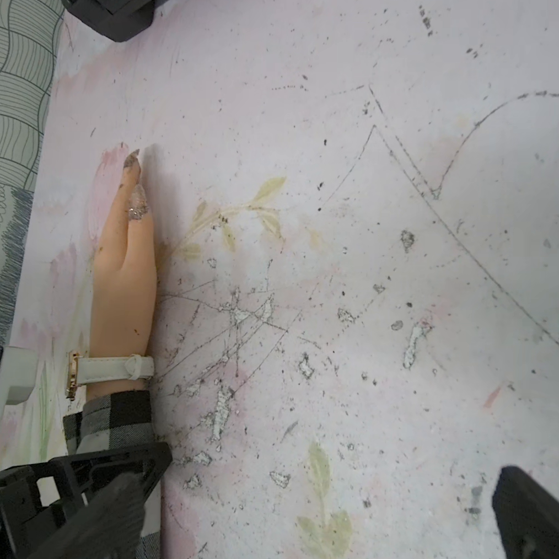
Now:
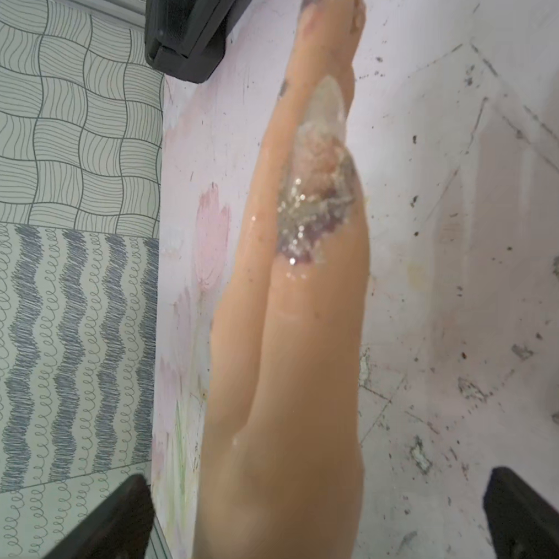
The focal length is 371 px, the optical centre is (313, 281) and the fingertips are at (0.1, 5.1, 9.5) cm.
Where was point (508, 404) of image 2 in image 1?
[367, 322]
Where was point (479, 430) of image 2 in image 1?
[348, 341]
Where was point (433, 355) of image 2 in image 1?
[323, 295]
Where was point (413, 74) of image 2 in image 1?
[328, 95]
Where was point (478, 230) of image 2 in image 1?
[361, 211]
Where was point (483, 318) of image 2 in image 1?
[358, 268]
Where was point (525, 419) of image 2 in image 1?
[376, 330]
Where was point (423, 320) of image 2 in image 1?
[318, 270]
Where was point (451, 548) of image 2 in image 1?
[321, 425]
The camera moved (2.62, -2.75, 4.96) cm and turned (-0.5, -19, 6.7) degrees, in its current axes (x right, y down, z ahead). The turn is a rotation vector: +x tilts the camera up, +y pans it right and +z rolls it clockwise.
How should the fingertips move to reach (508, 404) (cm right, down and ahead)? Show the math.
Same point in image 1: (367, 322)
Lens distortion: small
Corrected for the turn = (367, 322) rotated by (0.5, 19, -6.7) degrees = (509, 308)
Shift in y = 308 - 404 = -96 px
Pixels from centre = 308 - 281 = 27 px
Depth = (focal length · move down - pixels from centre · move ahead) / shift = (371 · (-2.75) - 27 · 4.96) / (-96) = (-1020.25 - 133.92) / (-96) = -1154.17 / (-96) = 12.0 cm
Right of the camera ≈ 6.3 cm
Down from the camera ≈ 3.7 cm
From the fingertips = (right, down, depth) - fingertips = (6.3, 3.7, 12.0) - (0.1, 5.1, 9.5) = (6.2, -1.4, 2.5) cm
Between the fingers? no
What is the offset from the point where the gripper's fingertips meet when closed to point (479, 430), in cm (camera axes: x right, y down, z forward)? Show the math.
Same point in image 1: (348, 341)
Lens distortion: small
Corrected for the turn = (348, 341) rotated by (0.5, 19, -6.7) degrees = (488, 331)
Shift in y = 331 - 430 = -99 px
Pixels from centre = 331 - 281 = 50 px
Depth = (focal length · move down - pixels from centre · move ahead) / shift = (371 · (-2.75) - 50 · 4.96) / (-99) = (-1020.25 - 248) / (-99) = -1268.25 / (-99) = 12.8 cm
Right of the camera ≈ 5.7 cm
Down from the camera ≈ 4.8 cm
From the fingertips = (right, down, depth) - fingertips = (5.7, 4.8, 12.8) - (0.1, 5.1, 9.5) = (5.6, -0.3, 3.3) cm
Between the fingers? no
